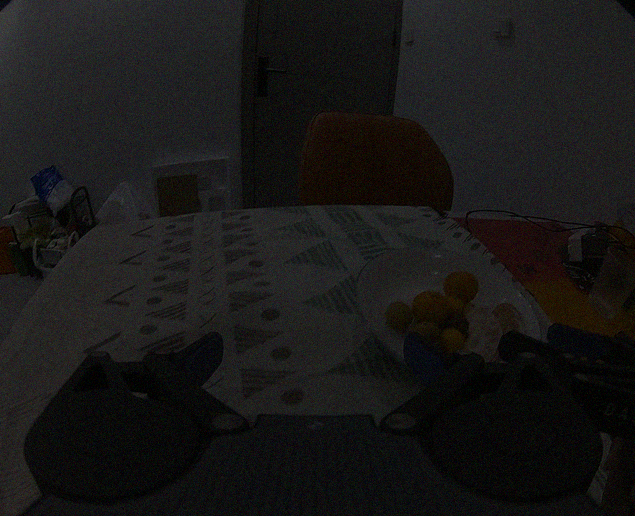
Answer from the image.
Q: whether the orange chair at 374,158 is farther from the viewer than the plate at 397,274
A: yes
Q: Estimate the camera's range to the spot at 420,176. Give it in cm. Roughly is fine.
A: The image puts the spot at 420,176 at a depth of 80 centimeters.
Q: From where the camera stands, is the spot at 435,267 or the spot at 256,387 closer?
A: Of the spot at 435,267 and the spot at 256,387, the camera is closer to the spot at 256,387.
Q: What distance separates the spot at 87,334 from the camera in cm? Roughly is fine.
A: The camera depth at the spot at 87,334 is 24 centimeters.
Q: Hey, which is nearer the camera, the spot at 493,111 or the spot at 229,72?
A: Of the spot at 493,111 and the spot at 229,72, the camera is closer to the spot at 493,111.
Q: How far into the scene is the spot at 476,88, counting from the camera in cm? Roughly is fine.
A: The distance from the camera to the spot at 476,88 is 91 centimeters.
